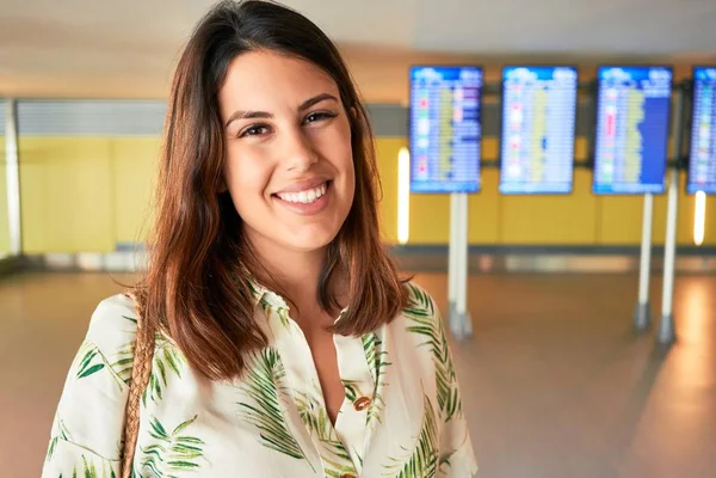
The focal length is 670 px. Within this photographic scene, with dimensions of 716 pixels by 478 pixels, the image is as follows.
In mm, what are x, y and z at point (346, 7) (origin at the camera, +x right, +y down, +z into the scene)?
(-67, -1370, 3965)

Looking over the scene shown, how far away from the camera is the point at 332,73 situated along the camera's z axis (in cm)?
119

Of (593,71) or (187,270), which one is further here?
(593,71)

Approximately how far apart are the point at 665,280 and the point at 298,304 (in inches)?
203

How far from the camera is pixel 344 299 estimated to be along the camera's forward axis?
4.45 ft

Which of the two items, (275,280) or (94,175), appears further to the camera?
(94,175)

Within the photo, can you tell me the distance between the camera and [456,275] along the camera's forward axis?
20.9ft

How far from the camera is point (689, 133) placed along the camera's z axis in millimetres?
5676

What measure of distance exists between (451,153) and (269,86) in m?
4.60

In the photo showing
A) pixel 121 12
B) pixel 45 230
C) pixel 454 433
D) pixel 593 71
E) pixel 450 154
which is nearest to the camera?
pixel 454 433

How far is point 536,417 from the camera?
153 inches

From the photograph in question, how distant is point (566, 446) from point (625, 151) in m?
3.08

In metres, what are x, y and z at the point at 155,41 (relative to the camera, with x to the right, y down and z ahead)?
(-1.49, -1.45, 4.92)

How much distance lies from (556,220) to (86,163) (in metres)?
7.01

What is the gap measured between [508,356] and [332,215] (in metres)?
4.27

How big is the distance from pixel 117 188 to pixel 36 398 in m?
6.20

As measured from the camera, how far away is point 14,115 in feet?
31.3

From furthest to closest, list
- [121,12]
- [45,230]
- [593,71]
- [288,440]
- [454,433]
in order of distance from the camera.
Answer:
[45,230] > [593,71] > [121,12] > [454,433] > [288,440]

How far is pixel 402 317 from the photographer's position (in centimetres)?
137

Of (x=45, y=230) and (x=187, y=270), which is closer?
(x=187, y=270)

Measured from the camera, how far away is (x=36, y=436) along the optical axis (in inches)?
143

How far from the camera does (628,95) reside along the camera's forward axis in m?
5.59

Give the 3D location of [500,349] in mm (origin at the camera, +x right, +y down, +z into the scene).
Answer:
(1138, 881, 5332)
